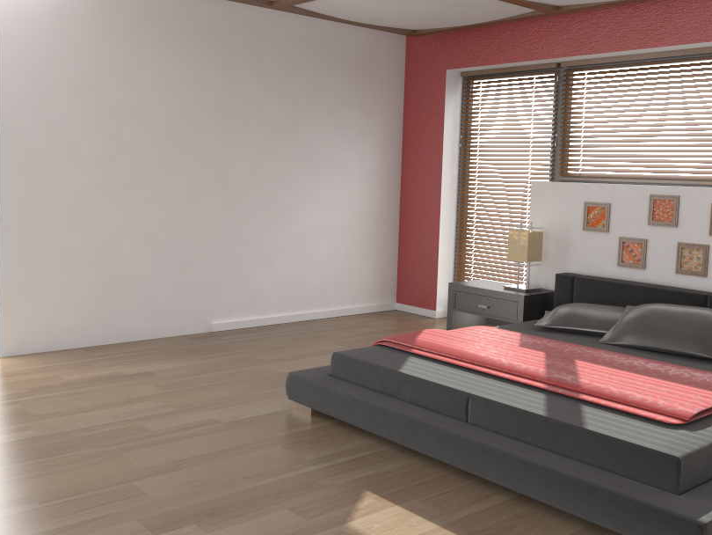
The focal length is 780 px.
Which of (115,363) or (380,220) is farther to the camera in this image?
(380,220)

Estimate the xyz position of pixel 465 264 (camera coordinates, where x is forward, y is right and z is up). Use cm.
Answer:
(669, 94, 3)

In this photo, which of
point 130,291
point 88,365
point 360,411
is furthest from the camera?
point 130,291

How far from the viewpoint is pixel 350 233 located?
664cm

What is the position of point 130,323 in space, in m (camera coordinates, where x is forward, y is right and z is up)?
(5.43, -1.56, -0.39)

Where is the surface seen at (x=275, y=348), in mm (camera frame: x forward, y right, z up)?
(5365, -551, -556)

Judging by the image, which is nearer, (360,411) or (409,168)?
(360,411)

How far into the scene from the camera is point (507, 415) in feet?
10.3

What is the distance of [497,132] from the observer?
20.8 feet

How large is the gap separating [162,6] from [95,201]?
1417 millimetres

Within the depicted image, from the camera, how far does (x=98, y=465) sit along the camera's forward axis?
3.20m

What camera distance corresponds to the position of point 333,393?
12.2 feet

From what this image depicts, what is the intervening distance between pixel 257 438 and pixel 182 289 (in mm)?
2329

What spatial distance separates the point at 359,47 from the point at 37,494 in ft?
15.2

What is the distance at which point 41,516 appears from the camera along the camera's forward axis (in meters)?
2.72

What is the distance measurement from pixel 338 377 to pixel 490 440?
1068 millimetres

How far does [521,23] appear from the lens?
5.86 m

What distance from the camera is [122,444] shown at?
344 cm

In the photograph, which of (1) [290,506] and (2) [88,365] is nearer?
(1) [290,506]

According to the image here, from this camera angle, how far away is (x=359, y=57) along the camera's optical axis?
6.49 m

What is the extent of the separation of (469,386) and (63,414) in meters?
1.97

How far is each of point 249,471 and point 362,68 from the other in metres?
4.20

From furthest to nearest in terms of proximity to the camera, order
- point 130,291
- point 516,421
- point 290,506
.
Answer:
point 130,291, point 516,421, point 290,506
